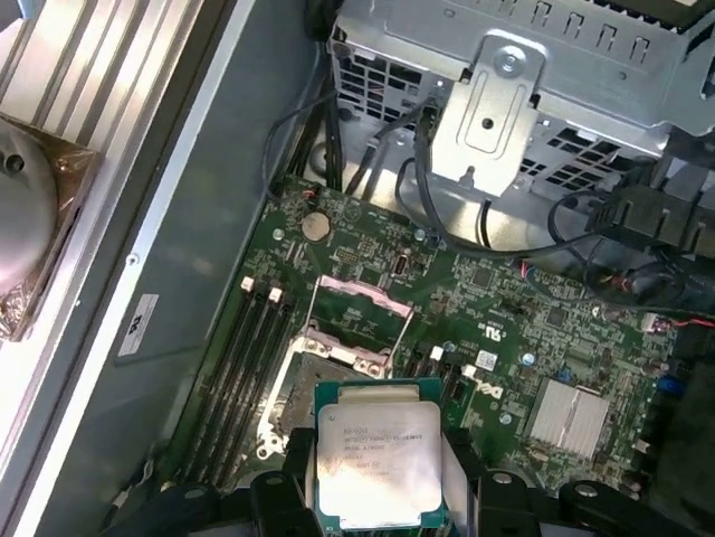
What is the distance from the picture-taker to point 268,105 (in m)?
0.26

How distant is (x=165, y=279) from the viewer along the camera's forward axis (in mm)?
213

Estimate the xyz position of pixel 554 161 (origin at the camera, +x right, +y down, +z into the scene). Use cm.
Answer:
(13.1, -7.3, 28.9)

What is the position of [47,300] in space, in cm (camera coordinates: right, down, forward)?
(-23.6, 2.1, 33.7)

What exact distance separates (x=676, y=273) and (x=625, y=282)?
6.5cm

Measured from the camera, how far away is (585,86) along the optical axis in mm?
238

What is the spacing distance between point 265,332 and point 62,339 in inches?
6.08

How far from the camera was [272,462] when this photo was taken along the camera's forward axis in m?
0.30

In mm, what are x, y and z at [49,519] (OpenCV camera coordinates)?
(-136, 109, 195)

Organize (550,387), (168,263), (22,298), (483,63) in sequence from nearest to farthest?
(168,263), (483,63), (550,387), (22,298)

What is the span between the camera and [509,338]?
310 mm

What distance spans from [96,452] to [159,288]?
0.288ft

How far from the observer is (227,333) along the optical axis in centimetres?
31.3

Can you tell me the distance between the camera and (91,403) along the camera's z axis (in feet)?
0.56

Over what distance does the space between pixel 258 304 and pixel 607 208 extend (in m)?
0.23

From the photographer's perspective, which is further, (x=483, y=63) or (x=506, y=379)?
(x=506, y=379)

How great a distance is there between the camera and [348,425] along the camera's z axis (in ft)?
0.50

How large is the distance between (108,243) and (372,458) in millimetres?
125

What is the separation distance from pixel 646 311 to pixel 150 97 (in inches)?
15.89

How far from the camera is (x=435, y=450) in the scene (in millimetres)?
152

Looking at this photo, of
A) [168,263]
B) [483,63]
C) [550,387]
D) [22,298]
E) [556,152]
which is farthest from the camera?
[22,298]

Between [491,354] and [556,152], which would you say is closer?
[556,152]

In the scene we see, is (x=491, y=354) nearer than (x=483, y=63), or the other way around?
(x=483, y=63)
